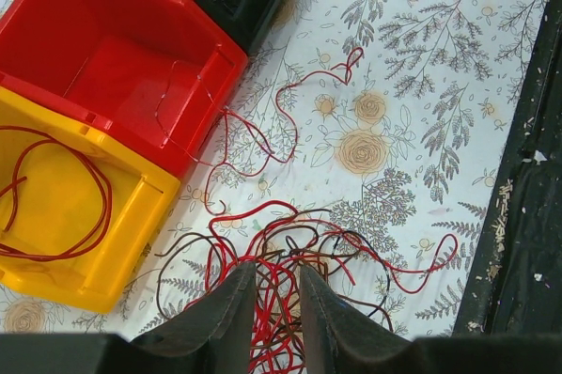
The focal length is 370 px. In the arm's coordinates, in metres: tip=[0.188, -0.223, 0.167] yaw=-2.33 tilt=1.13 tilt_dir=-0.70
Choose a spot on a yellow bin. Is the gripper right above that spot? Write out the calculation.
Yellow bin: at (58, 196)
Where the gripper would land: (301, 298)
Gap right in the image ≈ -0.222 m
Gap up in the image ≈ 0.091 m
Image right, in the arm's axes = (cos(yaw), sin(yaw)) = (cos(-2.33), sin(-2.33)) = (-0.688, -0.725)
Image up, in the arm's axes = (-sin(yaw), cos(yaw)) = (0.725, -0.688)
Move = gap right × image right + gap up × image up = -0.222 × (-0.688, -0.725) + 0.091 × (0.725, -0.688) = (0.219, 0.098) m
Goal = tip + move = (0.188, -0.223) + (0.219, 0.098) = (0.407, -0.125) m
Length of the move = √(0.219² + 0.098²) = 0.240 m
Lined up (within 0.02 m)? 0.240 ≥ 0.02, so no
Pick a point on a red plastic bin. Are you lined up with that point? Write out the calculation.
Red plastic bin: at (98, 61)
Where the gripper would land: (301, 298)
Gap right in the image ≈ -0.200 m
Gap up in the image ≈ 0.231 m
Image right, in the arm's axes = (cos(yaw), sin(yaw)) = (cos(-2.33), sin(-2.33)) = (-0.688, -0.725)
Image up, in the arm's axes = (-sin(yaw), cos(yaw)) = (0.725, -0.688)
Move = gap right × image right + gap up × image up = -0.200 × (-0.688, -0.725) + 0.231 × (0.725, -0.688) = (0.305, -0.014) m
Goal = tip + move = (0.188, -0.223) + (0.305, -0.014) = (0.493, -0.237) m
Length of the move = √(0.305² + (-0.014)²) = 0.305 m
Lined up (within 0.02 m)? 0.305 ≥ 0.02, so no
